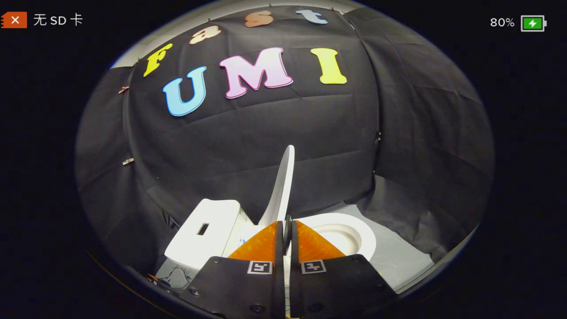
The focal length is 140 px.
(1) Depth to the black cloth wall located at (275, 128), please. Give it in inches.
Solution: 30.5 inches
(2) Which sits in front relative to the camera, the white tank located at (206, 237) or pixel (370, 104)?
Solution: The white tank located at (206, 237)
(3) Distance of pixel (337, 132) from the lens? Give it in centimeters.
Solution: 81.2 centimeters
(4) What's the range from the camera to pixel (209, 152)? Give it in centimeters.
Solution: 78.8 centimeters
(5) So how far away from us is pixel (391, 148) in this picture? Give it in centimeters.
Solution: 73.8 centimeters
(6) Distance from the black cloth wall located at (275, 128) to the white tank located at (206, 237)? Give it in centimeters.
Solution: 68.5 centimeters
